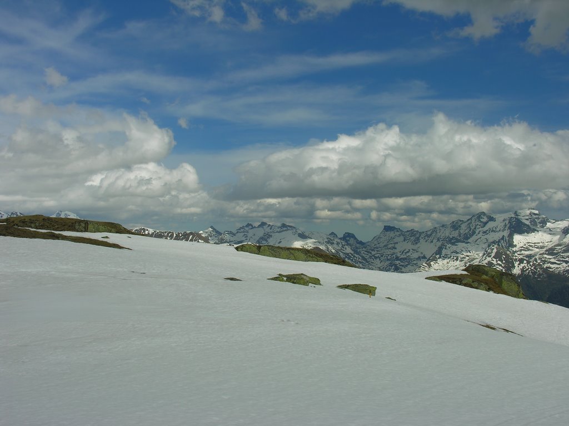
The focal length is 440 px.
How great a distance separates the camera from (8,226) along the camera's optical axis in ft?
177

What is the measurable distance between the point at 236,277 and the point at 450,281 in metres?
44.7

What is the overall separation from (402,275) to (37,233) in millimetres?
48355

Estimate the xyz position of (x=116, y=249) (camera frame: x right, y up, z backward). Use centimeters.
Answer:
(-1821, -402, -4791)

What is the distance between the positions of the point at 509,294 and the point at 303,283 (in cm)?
5441

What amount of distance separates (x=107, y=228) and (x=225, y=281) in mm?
51703

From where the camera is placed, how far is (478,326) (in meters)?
32.0

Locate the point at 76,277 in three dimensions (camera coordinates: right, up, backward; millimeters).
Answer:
(-14722, -4580, -31188)

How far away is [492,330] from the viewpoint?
1191 inches

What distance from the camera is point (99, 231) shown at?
77.6m

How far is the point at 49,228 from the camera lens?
68.8 m

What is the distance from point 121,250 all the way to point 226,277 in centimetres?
1509

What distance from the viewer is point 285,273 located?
160ft

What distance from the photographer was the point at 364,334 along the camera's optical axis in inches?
845

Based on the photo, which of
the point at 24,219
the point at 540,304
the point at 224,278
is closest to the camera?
the point at 224,278

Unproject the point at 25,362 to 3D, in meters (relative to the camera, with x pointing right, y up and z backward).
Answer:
(-8.14, -4.70, -13.84)

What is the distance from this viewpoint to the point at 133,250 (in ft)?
167

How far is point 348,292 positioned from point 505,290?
5180cm

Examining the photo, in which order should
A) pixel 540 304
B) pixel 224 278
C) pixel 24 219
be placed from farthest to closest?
pixel 24 219
pixel 540 304
pixel 224 278

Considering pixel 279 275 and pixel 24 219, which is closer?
pixel 279 275

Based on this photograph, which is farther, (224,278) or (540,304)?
(540,304)

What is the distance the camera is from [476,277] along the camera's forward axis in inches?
3063
